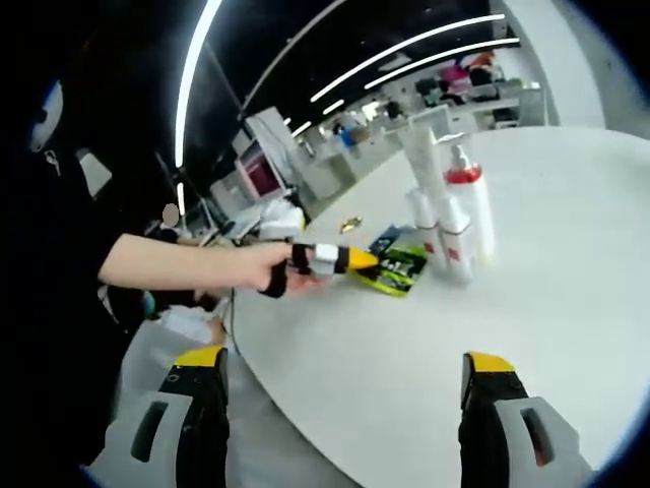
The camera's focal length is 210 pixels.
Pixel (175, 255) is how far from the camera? 8.9 inches
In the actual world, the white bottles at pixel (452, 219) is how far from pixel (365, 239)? 10.6 inches
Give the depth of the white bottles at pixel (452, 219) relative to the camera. 7.6 inches
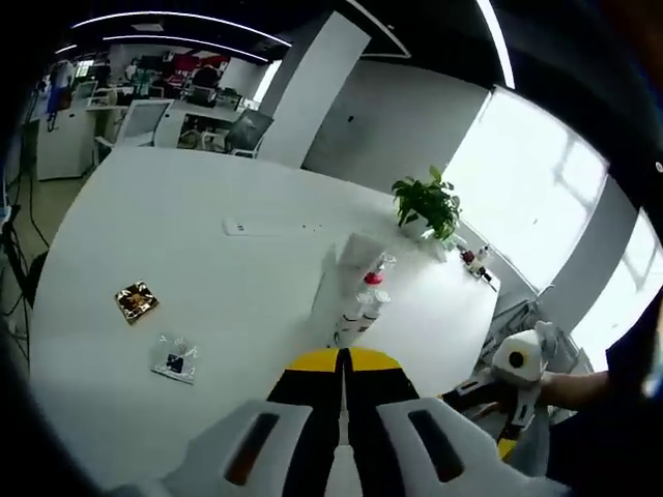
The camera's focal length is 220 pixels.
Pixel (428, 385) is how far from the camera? 13.7 inches
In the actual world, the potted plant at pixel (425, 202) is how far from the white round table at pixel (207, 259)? 36.2 inches
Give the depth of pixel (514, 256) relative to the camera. 67.7 inches
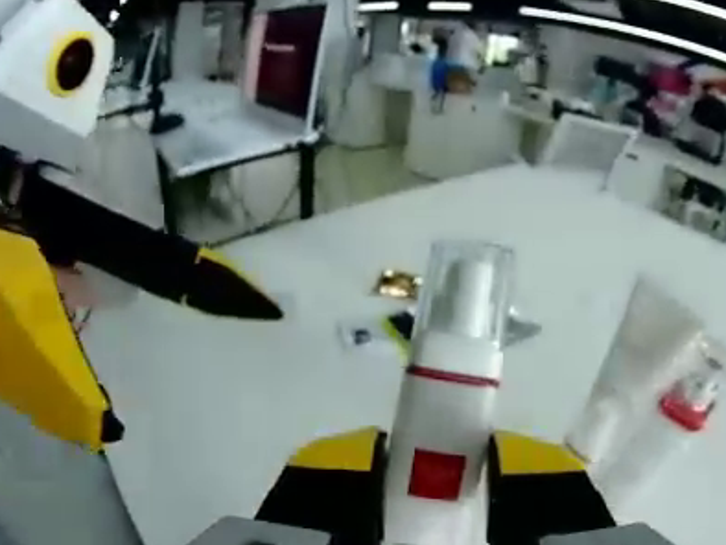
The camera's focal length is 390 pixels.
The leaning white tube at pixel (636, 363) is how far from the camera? 7.7 inches
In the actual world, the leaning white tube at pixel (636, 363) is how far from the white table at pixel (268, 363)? 12.9 inches
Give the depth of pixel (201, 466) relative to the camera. 10.9 inches
